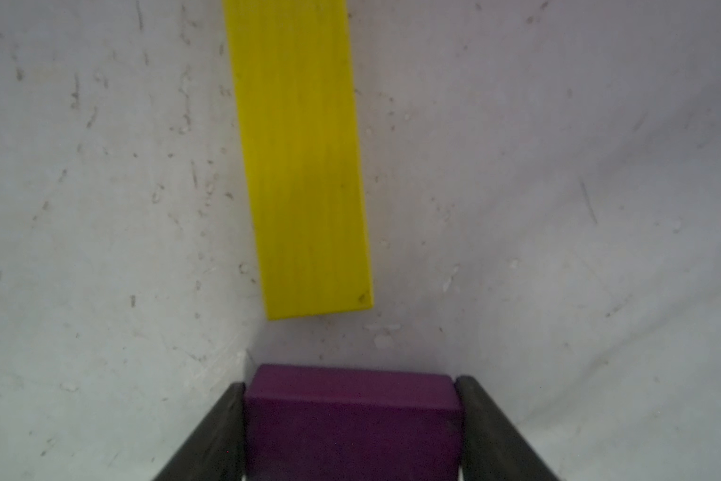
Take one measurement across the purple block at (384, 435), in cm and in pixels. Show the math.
Actual size ≈ 5.7 cm
Edge pixels: (245, 428), (461, 440)
Apparent size = √((461 − 245)² + (440 − 428)²) = 216 px
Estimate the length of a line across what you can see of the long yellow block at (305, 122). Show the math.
Actual size ≈ 2.9 cm
Edge pixels: (240, 130), (355, 117)
Apparent size = √((355 − 240)² + (130 − 117)²) = 116 px
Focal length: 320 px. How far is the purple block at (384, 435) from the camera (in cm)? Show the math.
Distance = focal length × actual size ÷ apparent size = 320 × 5.7 ÷ 216 = 8.4 cm
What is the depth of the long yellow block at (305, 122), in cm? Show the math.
Distance = focal length × actual size ÷ apparent size = 320 × 2.9 ÷ 116 = 8.0 cm
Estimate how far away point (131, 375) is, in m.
0.10
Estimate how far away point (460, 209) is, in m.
0.10
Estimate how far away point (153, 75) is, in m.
0.09
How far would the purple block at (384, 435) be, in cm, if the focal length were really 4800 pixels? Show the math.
Distance = focal length × actual size ÷ apparent size = 4800 × 5.7 ÷ 216 = 126.7 cm
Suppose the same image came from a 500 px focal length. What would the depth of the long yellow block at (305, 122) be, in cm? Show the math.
Distance = focal length × actual size ÷ apparent size = 500 × 2.9 ÷ 116 = 12.5 cm
